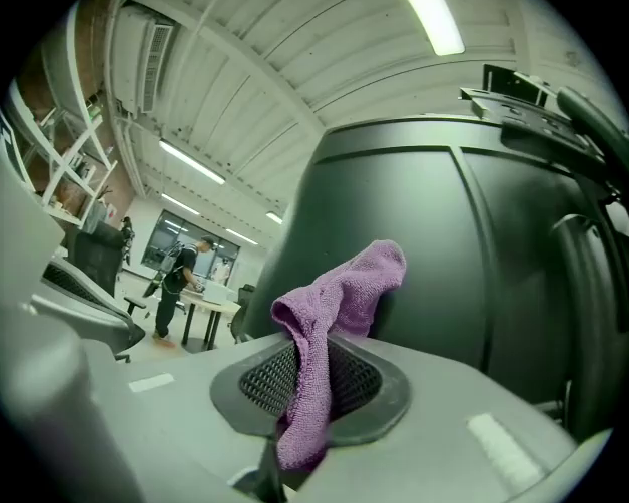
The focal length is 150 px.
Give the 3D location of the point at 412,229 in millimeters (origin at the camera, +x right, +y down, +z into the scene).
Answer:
(101, -23, 142)

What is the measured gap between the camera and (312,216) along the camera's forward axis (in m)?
0.213

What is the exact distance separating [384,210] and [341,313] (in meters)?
0.126

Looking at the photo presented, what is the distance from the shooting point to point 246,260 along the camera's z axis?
14.368 feet

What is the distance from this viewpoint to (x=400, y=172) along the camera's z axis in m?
0.180

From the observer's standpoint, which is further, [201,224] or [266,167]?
[201,224]

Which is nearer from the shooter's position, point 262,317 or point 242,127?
point 262,317

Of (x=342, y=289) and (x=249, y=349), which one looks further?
(x=342, y=289)

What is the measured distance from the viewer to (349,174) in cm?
22.0

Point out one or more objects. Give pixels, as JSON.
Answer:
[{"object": "purple cloth", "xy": [329, 327]}]

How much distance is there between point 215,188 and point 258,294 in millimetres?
3835

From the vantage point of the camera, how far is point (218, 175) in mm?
2007

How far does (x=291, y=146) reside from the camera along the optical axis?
1.752m

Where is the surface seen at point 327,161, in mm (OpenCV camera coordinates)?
(24, -171, 265)

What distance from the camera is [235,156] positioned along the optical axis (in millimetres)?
2061

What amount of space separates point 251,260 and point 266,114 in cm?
384.0

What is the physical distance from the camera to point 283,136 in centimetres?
162.9

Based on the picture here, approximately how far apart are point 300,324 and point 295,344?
0.013m
